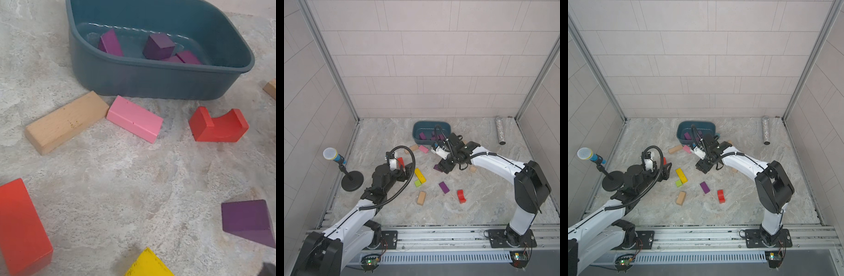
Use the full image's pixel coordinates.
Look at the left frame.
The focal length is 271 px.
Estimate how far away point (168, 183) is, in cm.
28.4
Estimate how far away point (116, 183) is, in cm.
26.6
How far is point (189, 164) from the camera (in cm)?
30.8
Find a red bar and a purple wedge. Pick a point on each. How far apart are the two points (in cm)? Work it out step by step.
Red bar: pixel (16, 227), depth ≈ 19.8 cm
Purple wedge: pixel (248, 221), depth ≈ 26.8 cm
Difference across the image ≈ 20.1 cm
Depth difference = 26.8 − 19.8 = 7.0 cm
Total distance = √(difference across the image² + depth difference²) = √(20.1² + 7.0²) = 21.3 cm
